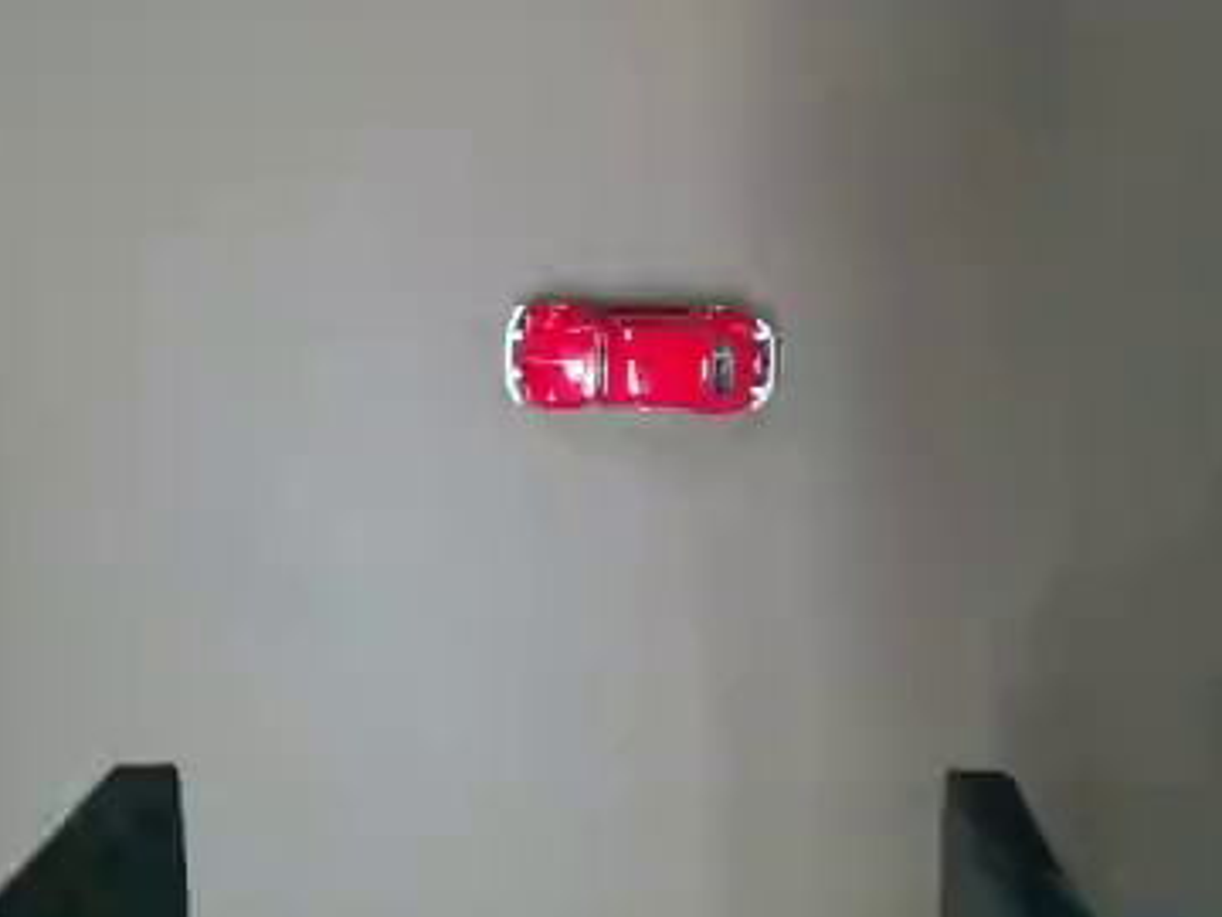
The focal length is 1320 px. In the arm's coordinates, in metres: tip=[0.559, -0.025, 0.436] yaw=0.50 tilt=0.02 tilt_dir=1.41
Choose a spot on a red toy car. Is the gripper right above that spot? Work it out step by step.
Red toy car: at (578, 354)
Where the gripper would land: (627, 377)
Gap right in the image ≈ -0.020 m
Gap up in the image ≈ 0.010 m
Image right, in the arm's axes = (cos(yaw), sin(yaw)) = (cos(0.50), sin(0.50)) = (0.878, 0.479)
Image up, in the arm's axes = (-sin(yaw), cos(yaw)) = (-0.479, 0.878)
Move = gap right · image right + gap up · image up = -0.020 · (0.878, 0.479) + 0.010 · (-0.479, 0.878) = (-0.022, -0.001) m
New position = tip + move = (0.559, -0.025) + (-0.022, -0.001) = (0.537, -0.026) m
Distance to move = √((-0.022)² + (-0.001)²) = 0.022 m
Lined up (within 0.02 m)? 0.022 ≥ 0.02, so no
